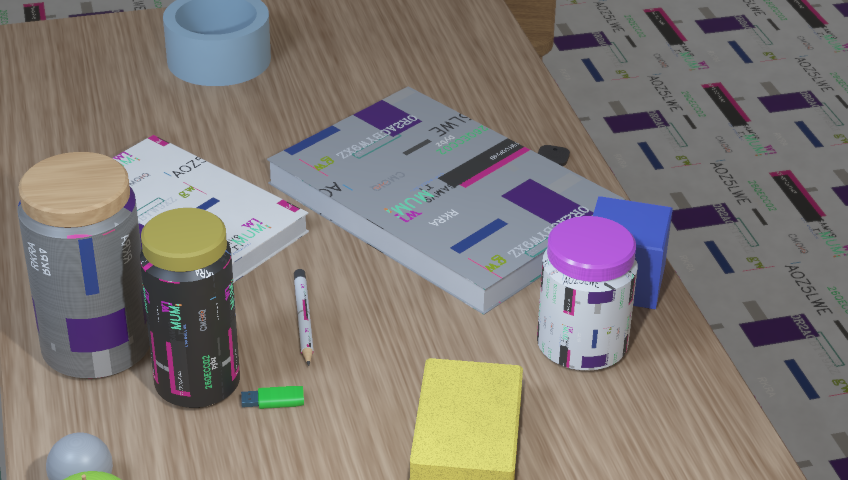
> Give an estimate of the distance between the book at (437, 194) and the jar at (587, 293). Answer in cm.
22
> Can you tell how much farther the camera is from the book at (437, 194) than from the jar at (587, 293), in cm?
18
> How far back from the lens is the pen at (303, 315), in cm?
119
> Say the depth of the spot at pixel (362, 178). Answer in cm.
131
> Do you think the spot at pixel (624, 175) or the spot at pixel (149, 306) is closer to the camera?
spot at pixel (149, 306)
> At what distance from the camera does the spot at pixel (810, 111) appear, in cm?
309
